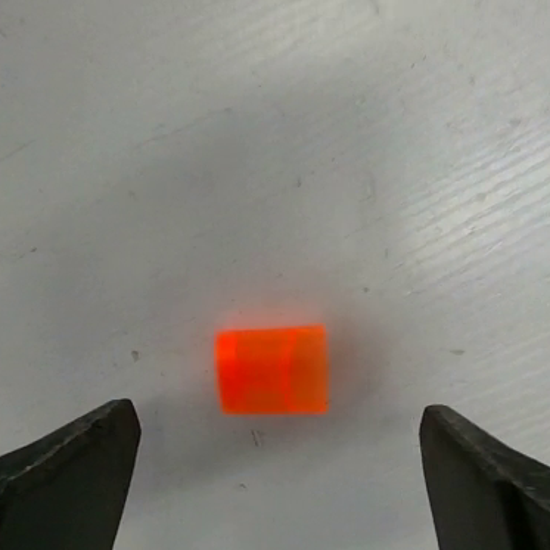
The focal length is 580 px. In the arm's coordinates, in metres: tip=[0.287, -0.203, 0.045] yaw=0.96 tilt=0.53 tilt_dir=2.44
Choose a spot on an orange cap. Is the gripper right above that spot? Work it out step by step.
Orange cap: at (270, 369)
Going straight down, the gripper lands at: (276, 399)
Error right in the picture ≈ -0.001 m
Error up in the picture ≈ 0.009 m
Picture right, in the arm's axes = (cos(yaw), sin(yaw)) = (cos(0.96), sin(0.96)) = (0.574, 0.819)
Picture up, in the arm's axes = (-sin(yaw), cos(yaw)) = (-0.819, 0.574)
Move = error right * picture right + error up * picture up = -0.001 * (0.574, 0.819) + 0.009 * (-0.819, 0.574) = (-0.008, 0.004) m
Target = tip + move = (0.287, -0.203) + (-0.008, 0.004) = (0.279, -0.199) m
Length of the move = sqrt((-0.008)^2 + 0.004^2) = 0.009 m
Lined up (within 0.02 m)? 0.009 < 0.02, so yes
